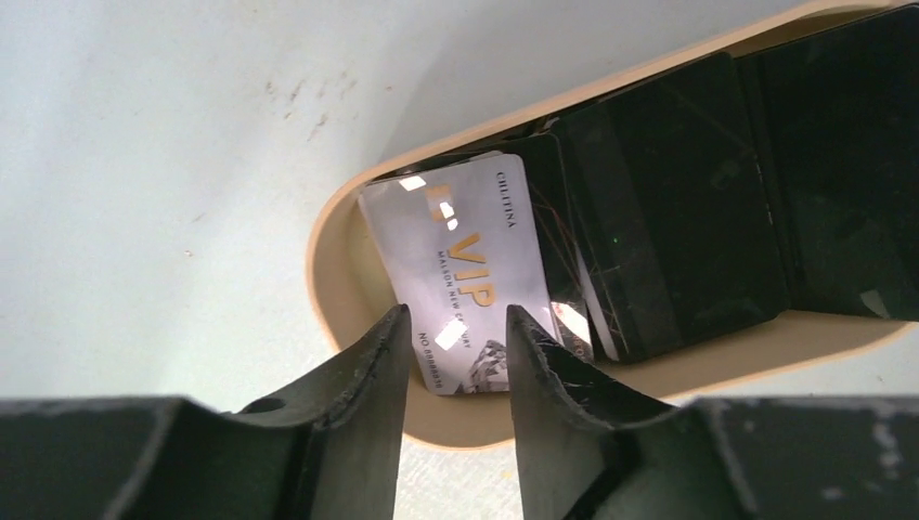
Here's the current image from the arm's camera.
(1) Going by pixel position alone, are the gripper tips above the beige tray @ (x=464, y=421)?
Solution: yes
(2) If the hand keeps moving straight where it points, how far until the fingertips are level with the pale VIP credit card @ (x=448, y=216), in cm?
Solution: 2.7
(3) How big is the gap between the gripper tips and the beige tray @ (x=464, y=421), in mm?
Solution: 46
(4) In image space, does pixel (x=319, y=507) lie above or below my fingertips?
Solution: below
